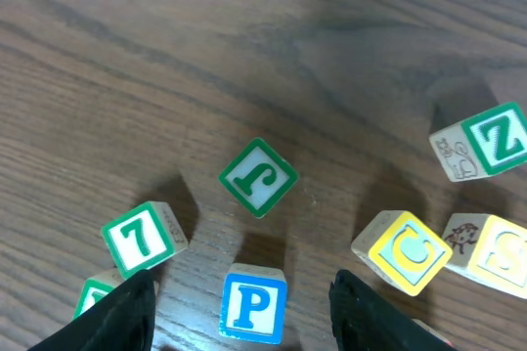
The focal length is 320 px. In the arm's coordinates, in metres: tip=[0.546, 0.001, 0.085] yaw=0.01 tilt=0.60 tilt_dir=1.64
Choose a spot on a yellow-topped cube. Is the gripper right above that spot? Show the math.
Yellow-topped cube: pixel (502, 250)
Going straight down, the gripper lands at: (244, 256)
Gap right in the image: about 0.120 m
Gap up in the image: about 0.008 m
Image right, in the arm's axes = (cos(yaw), sin(yaw)) = (cos(0.01), sin(0.01)) = (1.000, 0.010)
Image up, in the arm's axes = (-sin(yaw), cos(yaw)) = (-0.010, 1.000)
Move = gap right * image right + gap up * image up = 0.120 * (1.000, 0.010) + 0.008 * (-0.010, 1.000) = (0.120, 0.009) m
Goal = tip + move = (0.546, 0.001) + (0.120, 0.009) = (0.666, 0.010) m
Distance to move = sqrt(0.120^2 + 0.009^2) = 0.120 m
Lined up (within 0.02 m)? 0.120 >= 0.02, so no
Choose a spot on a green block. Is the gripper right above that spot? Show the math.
Green block: pixel (258, 177)
Going straight down, the gripper lands at: (244, 256)
Gap right in the image: about 0.007 m
Gap up in the image: about 0.042 m
Image right, in the arm's axes = (cos(yaw), sin(yaw)) = (cos(0.01), sin(0.01)) = (1.000, 0.010)
Image up, in the arm's axes = (-sin(yaw), cos(yaw)) = (-0.010, 1.000)
Move = gap right * image right + gap up * image up = 0.007 * (1.000, 0.010) + 0.042 * (-0.010, 1.000) = (0.007, 0.042) m
Goal = tip + move = (0.546, 0.001) + (0.007, 0.042) = (0.553, 0.043) m
Distance to move = sqrt(0.007^2 + 0.042^2) = 0.043 m
Lined up (within 0.02 m)? 0.043 >= 0.02, so no
